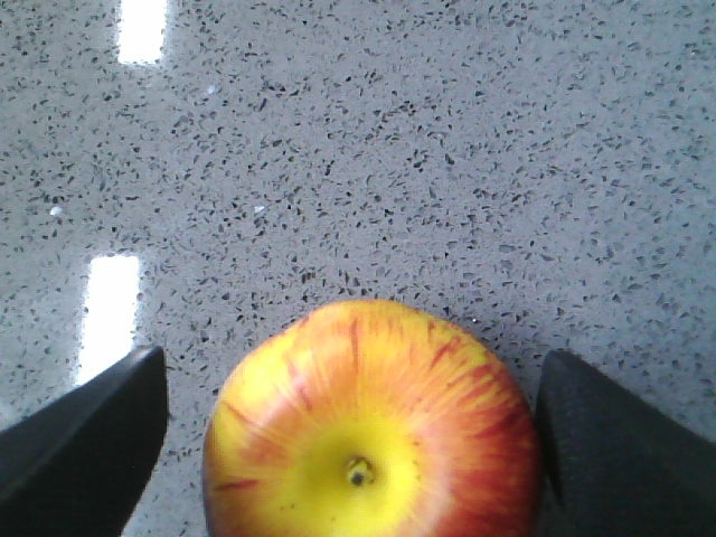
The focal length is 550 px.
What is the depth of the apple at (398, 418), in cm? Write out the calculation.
Physical span ≈ 6.3 cm
Edges: (212, 418), (530, 418)
Span in the image = 530 − 212 = 318 px
Distance from the camera = focal length × physical span ÷ span in the image = 550 × 6.3 ÷ 318 = 10.9 cm
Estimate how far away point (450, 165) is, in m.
0.18
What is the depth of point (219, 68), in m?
0.20
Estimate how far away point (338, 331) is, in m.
0.11
